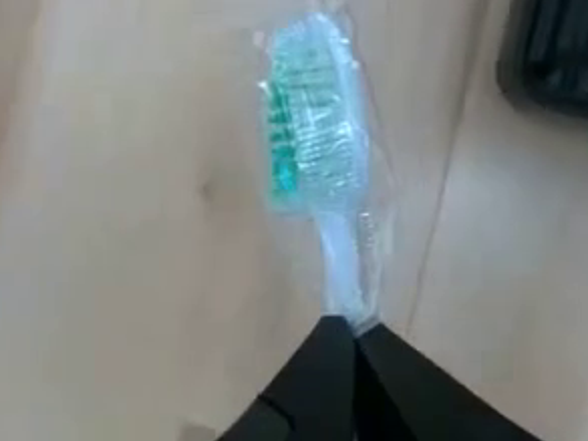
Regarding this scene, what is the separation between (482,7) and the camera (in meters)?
0.143

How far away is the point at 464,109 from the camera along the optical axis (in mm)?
143

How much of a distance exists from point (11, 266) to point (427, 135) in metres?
0.094

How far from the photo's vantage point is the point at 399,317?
0.144 metres

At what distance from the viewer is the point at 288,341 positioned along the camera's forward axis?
143mm

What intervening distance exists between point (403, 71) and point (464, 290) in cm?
5.0

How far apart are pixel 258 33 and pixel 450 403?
0.095 meters

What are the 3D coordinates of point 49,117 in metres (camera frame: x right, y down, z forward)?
(-0.052, -0.022, 0.139)

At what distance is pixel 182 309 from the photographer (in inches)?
5.57

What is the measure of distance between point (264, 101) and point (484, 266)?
0.060 metres

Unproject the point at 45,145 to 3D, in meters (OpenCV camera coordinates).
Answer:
(-0.053, -0.016, 0.139)

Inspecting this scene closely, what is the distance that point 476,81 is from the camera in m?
0.143

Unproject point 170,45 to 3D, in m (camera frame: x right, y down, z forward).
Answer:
(-0.027, -0.037, 0.140)

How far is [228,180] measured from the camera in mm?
141

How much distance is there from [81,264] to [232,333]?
36 millimetres

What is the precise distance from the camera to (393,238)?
14.3 cm

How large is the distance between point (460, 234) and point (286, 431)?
0.289ft

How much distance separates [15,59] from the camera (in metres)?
0.139
